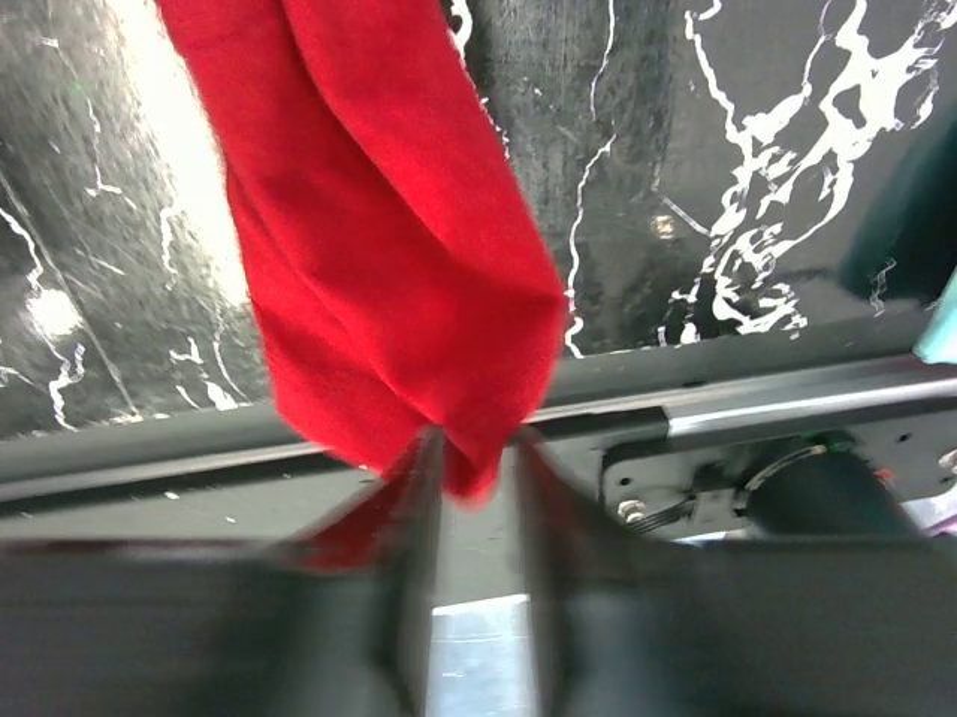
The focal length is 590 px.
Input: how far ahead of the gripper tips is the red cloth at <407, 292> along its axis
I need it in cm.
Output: about 4.6 cm
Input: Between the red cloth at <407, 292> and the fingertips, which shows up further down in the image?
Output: the fingertips
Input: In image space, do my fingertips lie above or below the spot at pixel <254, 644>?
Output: above
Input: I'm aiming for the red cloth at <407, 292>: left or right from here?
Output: left
